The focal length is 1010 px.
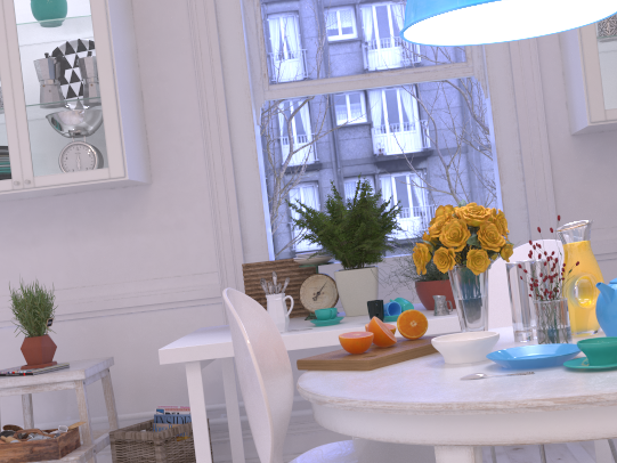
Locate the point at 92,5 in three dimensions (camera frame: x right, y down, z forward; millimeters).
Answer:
(-839, -883, 3999)

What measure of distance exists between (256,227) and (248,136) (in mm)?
395

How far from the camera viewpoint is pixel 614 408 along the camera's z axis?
161 cm

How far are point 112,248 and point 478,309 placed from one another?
237cm

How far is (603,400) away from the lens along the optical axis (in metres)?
1.58

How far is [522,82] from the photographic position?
13.9 feet

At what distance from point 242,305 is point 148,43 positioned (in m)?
2.46

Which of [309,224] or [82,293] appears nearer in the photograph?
[309,224]

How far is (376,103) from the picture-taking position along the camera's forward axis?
764 cm

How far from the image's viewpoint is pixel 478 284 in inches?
93.5

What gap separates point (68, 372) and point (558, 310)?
7.33 feet

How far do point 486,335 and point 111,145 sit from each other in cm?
222

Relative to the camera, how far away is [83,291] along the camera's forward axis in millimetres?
4404

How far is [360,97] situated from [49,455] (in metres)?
4.61

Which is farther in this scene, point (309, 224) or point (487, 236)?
point (309, 224)

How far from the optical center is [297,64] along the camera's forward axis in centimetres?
448

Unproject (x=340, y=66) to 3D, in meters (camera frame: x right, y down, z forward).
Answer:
(0.14, -0.73, 4.46)

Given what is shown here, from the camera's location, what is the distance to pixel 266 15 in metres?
4.49

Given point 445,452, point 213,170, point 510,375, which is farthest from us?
point 213,170

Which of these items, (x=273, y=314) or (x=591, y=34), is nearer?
(x=273, y=314)

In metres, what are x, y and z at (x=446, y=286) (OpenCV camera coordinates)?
(0.49, 0.19, 3.54)

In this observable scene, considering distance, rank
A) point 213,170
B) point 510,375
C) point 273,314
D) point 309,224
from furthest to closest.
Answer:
point 213,170 > point 309,224 > point 273,314 > point 510,375

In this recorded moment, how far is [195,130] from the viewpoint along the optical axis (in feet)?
14.3
